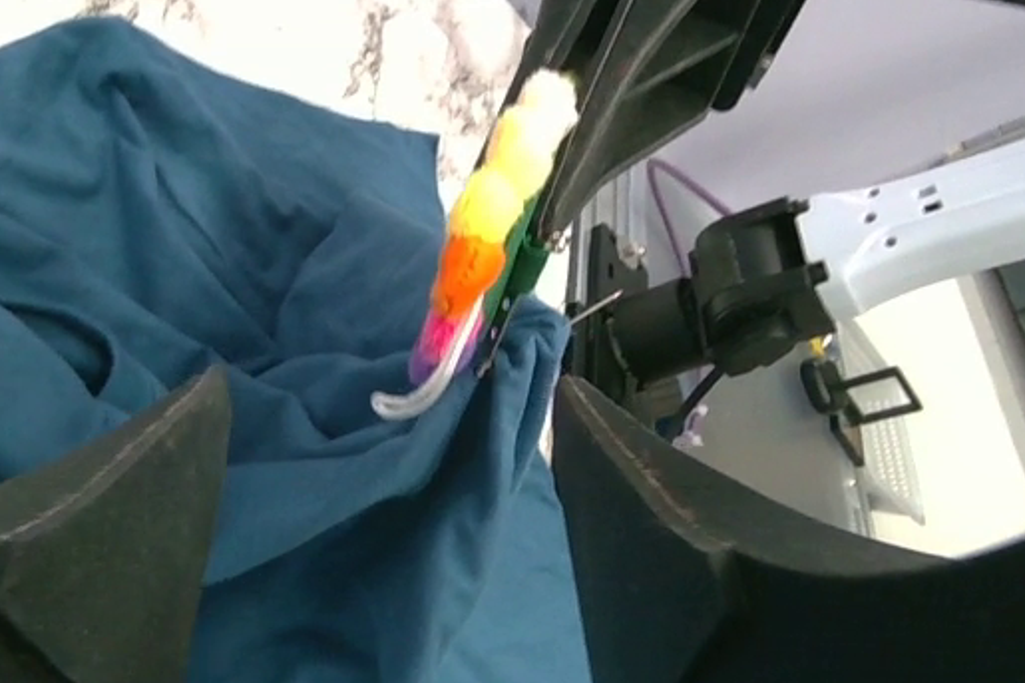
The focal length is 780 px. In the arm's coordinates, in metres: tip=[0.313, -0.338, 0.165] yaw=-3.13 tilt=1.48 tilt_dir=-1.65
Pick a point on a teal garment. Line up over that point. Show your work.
Teal garment: at (84, 218)
Going straight down, the gripper lands at: (63, 541)
Gap right in the image ≈ -0.022 m, ignoring height (the point only appears right of the landing spot because of the viewpoint)
Gap up in the image ≈ 0.109 m
Image right, in the arm's axes = (cos(yaw), sin(yaw)) = (cos(-3.13), sin(-3.13)) = (-1.000, -0.012)
Image up, in the arm's axes = (-sin(yaw), cos(yaw)) = (0.012, -1.000)
Move = gap right × image right + gap up × image up = -0.022 × (-1.000, -0.012) + 0.109 × (0.012, -1.000) = (0.023, -0.109) m
Target = tip + move = (0.313, -0.338) + (0.023, -0.109) = (0.336, -0.447) m
Distance to move = √(0.023² + (-0.109)²) = 0.111 m
Lined up already (within 0.02 m)? 0.111 ≥ 0.02, so no
